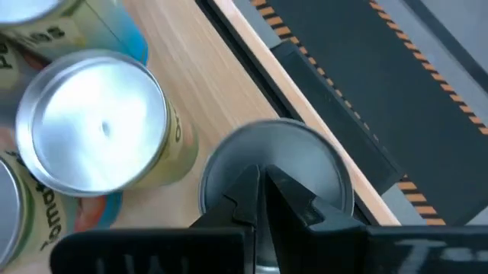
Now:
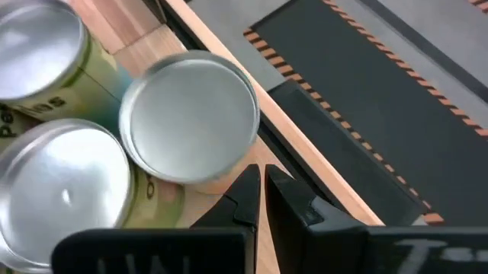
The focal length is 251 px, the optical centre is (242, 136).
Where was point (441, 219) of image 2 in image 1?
[415, 187]
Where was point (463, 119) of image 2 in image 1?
[451, 95]
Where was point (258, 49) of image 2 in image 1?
[256, 6]
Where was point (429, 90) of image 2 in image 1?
[423, 64]
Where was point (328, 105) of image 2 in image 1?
[322, 72]
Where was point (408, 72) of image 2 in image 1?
[405, 43]
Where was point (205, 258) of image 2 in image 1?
on the gripper
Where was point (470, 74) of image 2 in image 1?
[465, 50]
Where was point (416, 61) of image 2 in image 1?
[416, 33]
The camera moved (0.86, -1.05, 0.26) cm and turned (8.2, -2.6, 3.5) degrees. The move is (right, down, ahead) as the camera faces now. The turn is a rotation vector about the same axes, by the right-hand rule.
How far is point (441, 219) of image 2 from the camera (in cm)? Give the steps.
Match in image 1: (415, 187)
Lens distortion: small
Without the rotation = (415, 187) rotated by (-8.2, 2.6, -3.5) degrees = (444, 216)
Disparity in x = 444 - 441 = 3 px, too small to triangulate
Depth ~ 91.9 cm
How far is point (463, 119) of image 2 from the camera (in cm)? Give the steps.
Match in image 1: (451, 95)
Lens distortion: small
Without the rotation = (451, 95) rotated by (-8.2, 2.6, -3.5) degrees = (465, 117)
Disparity in x = 465 - 463 = 2 px, too small to triangulate
Depth ~ 103.3 cm
